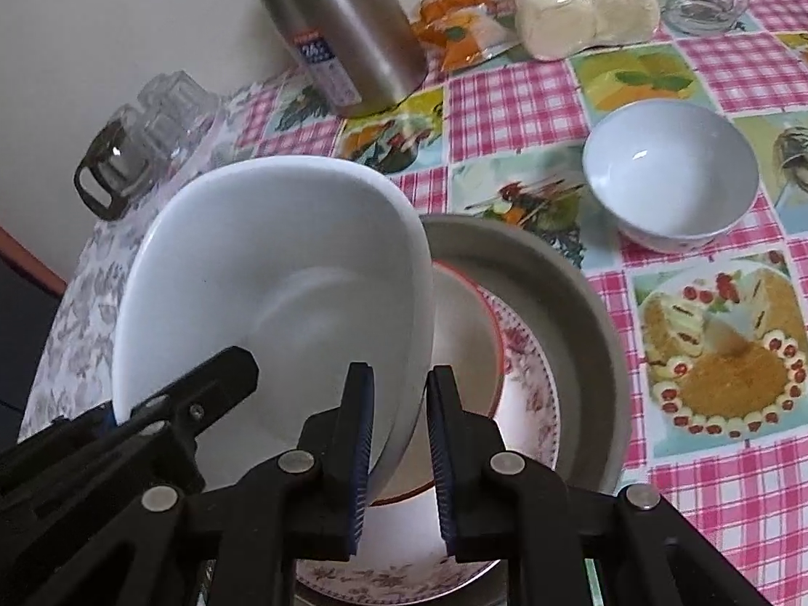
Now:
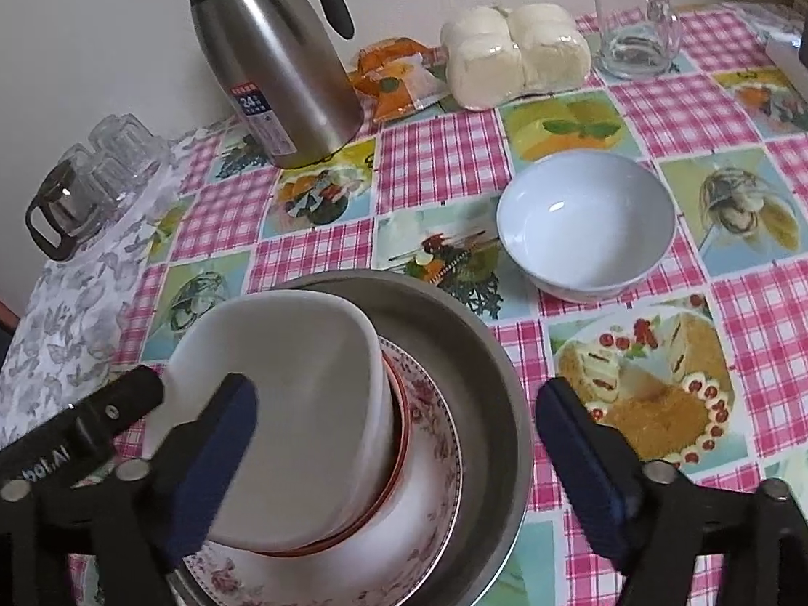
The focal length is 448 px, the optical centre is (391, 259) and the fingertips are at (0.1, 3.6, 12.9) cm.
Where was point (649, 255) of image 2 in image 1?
[734, 207]
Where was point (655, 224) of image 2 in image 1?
[737, 176]
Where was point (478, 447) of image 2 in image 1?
[572, 399]
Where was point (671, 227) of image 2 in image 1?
[754, 179]
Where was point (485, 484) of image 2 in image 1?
[577, 438]
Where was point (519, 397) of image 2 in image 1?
[617, 346]
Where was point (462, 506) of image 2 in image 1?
[559, 461]
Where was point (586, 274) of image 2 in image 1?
[673, 222]
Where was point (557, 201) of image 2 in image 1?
[641, 149]
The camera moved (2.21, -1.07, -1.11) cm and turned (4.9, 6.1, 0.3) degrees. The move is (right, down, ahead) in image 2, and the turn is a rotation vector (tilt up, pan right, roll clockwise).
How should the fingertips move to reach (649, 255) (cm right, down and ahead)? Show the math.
Match in image 1: (734, 207)
Lens distortion: too large to triangulate
Estimated depth ≈ 24.0 cm
Right of the camera ≈ 15.7 cm
Down from the camera ≈ -0.2 cm
From the fingertips = (right, down, depth) − fingertips = (15.7, -0.2, 24.0) − (0.1, 3.6, 12.9) = (15.6, -3.8, 11.1) cm
Is that point where the fingertips would close? no
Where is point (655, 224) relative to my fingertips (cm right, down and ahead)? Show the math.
Match in image 1: (737, 176)
Lens distortion: too large to triangulate
Estimated depth ≈ 24.7 cm
Right of the camera ≈ 16.6 cm
Down from the camera ≈ -2.2 cm
From the fingertips = (right, down, depth) − fingertips = (16.6, -2.2, 24.7) − (0.1, 3.6, 12.9) = (16.5, -5.8, 11.8) cm
Is that point where the fingertips would close? no
